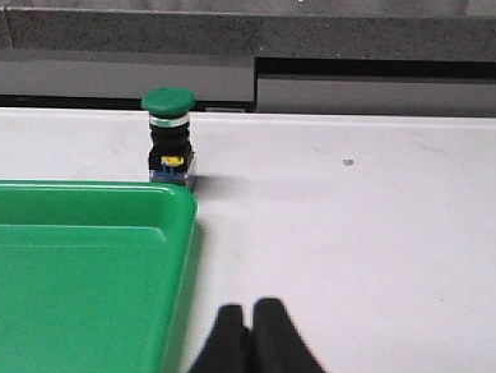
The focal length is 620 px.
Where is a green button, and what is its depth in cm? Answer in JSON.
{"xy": [163, 102], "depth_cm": 43.6}
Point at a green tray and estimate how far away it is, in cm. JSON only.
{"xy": [10, 307], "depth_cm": 37.1}
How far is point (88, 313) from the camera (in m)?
0.365
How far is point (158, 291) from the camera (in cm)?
35.4
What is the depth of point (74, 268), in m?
0.401
